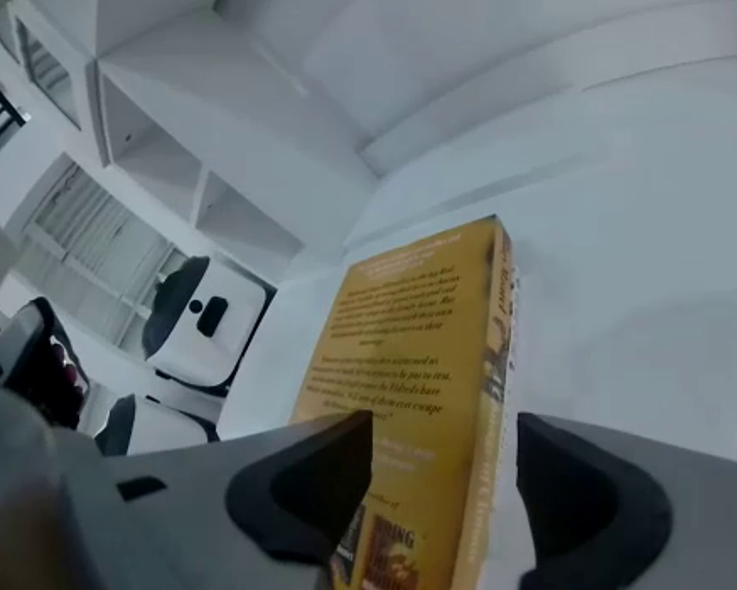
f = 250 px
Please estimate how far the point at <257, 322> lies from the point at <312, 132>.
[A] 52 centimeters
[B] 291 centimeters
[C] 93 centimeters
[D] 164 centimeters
[C] 93 centimeters
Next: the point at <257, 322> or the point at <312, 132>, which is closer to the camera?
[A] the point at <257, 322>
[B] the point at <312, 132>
[B] the point at <312, 132>
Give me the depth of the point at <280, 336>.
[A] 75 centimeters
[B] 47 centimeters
[B] 47 centimeters
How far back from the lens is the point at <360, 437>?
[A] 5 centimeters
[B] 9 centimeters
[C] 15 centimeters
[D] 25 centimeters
[B] 9 centimeters
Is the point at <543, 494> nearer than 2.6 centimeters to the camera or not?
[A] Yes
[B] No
[B] No
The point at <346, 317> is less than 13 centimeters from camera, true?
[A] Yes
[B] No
[B] No
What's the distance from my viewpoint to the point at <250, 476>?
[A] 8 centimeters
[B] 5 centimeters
[B] 5 centimeters
